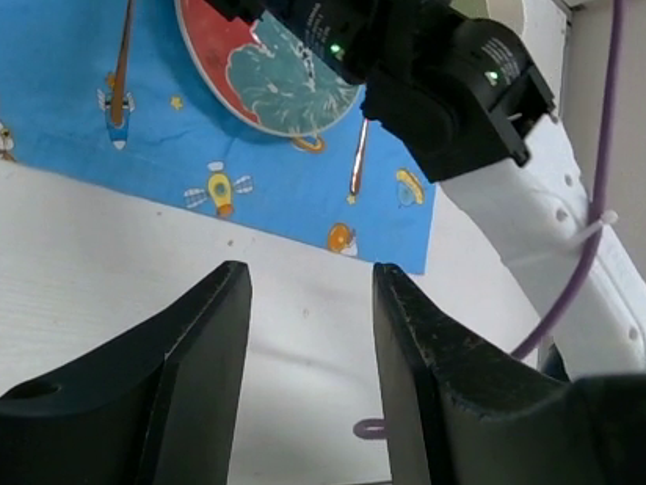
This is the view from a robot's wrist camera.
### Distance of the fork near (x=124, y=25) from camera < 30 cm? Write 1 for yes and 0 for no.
0

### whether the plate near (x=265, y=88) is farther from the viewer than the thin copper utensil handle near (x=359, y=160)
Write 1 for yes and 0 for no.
0

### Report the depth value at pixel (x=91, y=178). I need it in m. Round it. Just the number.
0.43

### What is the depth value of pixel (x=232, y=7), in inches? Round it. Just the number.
15

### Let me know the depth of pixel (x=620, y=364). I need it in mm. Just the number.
361

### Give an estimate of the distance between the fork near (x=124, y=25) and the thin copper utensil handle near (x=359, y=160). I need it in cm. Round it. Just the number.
27

